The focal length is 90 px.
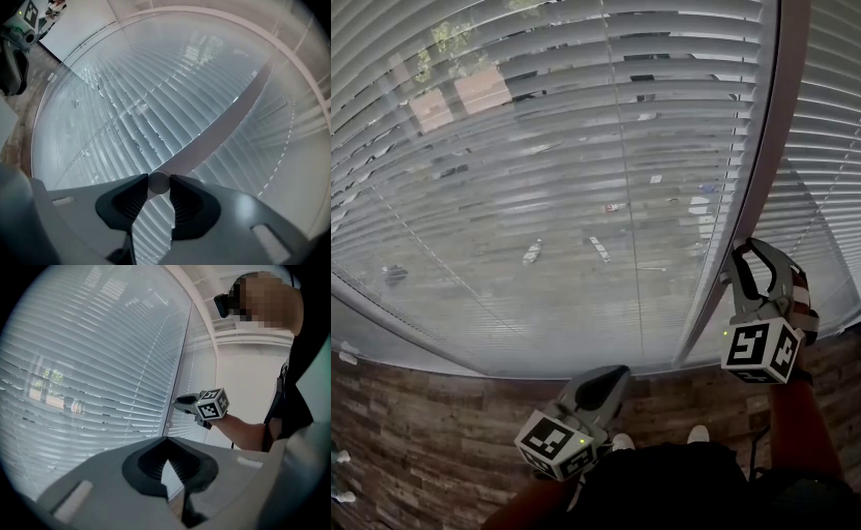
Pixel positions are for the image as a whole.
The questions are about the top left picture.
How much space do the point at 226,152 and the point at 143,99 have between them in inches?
8.25

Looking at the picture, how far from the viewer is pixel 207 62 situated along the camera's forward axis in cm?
21.0

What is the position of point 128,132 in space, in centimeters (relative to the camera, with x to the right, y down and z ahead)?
(-8.2, -0.1, 18.2)

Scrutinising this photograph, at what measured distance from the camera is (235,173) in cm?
12.6

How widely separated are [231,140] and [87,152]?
0.341m

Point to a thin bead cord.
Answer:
(277, 167)

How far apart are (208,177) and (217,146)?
57 millimetres

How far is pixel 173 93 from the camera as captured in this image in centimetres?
19.3

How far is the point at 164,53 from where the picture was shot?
243mm

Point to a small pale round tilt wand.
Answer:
[159,183]

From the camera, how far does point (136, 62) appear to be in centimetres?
24.5

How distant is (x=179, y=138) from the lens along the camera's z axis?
16.0 centimetres

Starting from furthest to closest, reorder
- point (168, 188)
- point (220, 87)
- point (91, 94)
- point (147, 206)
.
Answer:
1. point (91, 94)
2. point (220, 87)
3. point (147, 206)
4. point (168, 188)

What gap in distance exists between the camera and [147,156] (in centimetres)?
16.0

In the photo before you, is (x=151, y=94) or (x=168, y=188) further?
(x=151, y=94)

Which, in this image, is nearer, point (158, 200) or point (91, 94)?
point (158, 200)

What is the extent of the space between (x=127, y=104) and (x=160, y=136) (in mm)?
125

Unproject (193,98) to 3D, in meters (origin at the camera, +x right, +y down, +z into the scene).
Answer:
(0.062, -0.075, 0.181)

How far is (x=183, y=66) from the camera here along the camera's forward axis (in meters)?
0.214
